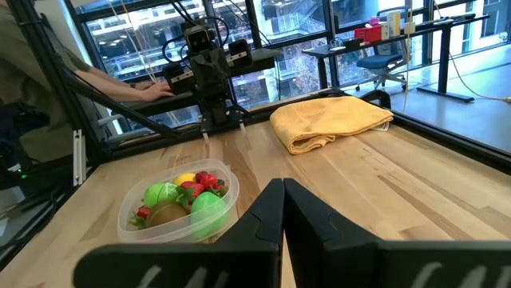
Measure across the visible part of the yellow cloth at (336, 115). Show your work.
True size: about 22.8 cm
Edges: (277, 135), (370, 104)
Apparent size = sqrt((370 - 277)^2 + (135 - 104)^2) = 98 px
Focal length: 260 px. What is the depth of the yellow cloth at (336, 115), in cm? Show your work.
Depth = focal length * true size / apparent size = 260 * 22.8 / 98 = 60.5 cm
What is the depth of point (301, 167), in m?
0.467
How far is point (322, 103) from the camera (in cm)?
64.2
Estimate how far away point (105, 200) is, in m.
0.510
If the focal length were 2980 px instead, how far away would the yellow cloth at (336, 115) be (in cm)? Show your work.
Depth = focal length * true size / apparent size = 2980 * 22.8 / 98 = 693.3 cm
